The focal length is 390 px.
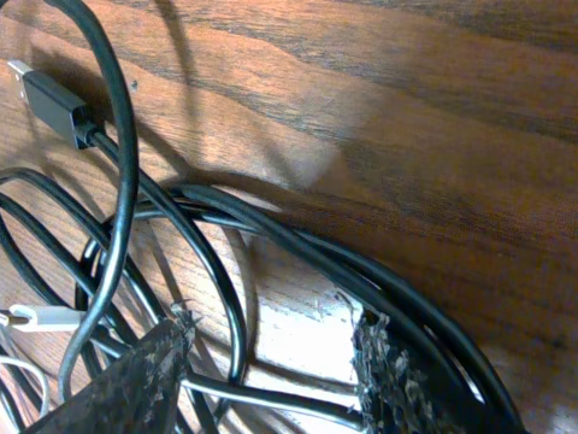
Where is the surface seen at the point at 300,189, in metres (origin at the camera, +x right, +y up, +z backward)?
(0.003, 0.006, -0.094)

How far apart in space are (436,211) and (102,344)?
11.2 cm

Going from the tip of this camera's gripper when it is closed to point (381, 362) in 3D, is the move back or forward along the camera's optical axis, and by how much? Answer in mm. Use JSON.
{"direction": "back", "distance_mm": 20}

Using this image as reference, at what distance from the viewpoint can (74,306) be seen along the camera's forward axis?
0.15m

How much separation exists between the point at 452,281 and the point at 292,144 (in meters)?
0.05

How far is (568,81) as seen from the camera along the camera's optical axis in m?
0.07

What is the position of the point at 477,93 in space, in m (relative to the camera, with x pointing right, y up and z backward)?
(0.034, 0.022, -0.072)

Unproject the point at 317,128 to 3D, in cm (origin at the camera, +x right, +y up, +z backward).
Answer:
(0.6, 2.0, -8.7)

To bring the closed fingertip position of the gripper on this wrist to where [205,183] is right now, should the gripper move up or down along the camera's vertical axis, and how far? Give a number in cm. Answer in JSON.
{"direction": "up", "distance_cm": 4.4}

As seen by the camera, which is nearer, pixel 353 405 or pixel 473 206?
pixel 473 206

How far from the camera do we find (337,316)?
3.92 inches

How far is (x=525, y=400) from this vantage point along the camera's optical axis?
0.08 meters

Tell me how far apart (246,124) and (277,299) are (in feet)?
0.15

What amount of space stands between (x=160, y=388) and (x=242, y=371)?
4.6 cm

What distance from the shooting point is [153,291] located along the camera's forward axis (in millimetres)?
128

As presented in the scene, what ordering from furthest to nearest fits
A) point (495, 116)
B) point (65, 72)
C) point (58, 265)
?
1. point (58, 265)
2. point (65, 72)
3. point (495, 116)

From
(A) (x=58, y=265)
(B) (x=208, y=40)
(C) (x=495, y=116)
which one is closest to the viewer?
(C) (x=495, y=116)

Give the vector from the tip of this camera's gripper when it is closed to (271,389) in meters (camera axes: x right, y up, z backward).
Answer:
(0.002, -0.015, -0.017)

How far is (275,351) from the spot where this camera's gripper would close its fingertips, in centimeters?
1.9

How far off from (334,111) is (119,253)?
63 millimetres

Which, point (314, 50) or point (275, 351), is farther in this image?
point (275, 351)

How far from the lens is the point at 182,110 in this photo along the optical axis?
10.3 centimetres

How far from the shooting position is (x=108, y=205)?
0.424 feet

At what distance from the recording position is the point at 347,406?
0.11m

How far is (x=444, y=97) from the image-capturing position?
0.07 metres

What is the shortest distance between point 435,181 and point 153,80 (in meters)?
0.08

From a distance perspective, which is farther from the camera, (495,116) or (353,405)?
(353,405)
